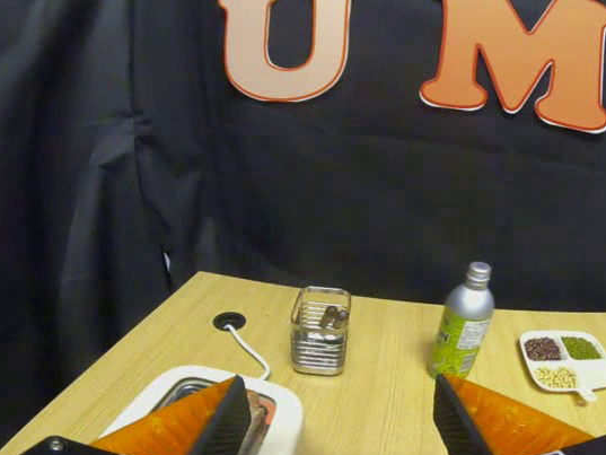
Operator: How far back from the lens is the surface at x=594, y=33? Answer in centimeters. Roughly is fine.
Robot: Maybe 41 cm.
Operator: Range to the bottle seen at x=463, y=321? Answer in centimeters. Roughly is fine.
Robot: Somewhere near 38 cm.
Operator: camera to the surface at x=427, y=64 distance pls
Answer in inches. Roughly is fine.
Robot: Around 22 in.
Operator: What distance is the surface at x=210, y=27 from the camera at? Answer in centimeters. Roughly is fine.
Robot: About 68 cm from the camera.
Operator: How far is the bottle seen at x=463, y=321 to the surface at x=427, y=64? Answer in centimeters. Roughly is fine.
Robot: ~48 cm
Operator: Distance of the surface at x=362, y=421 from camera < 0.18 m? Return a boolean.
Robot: false
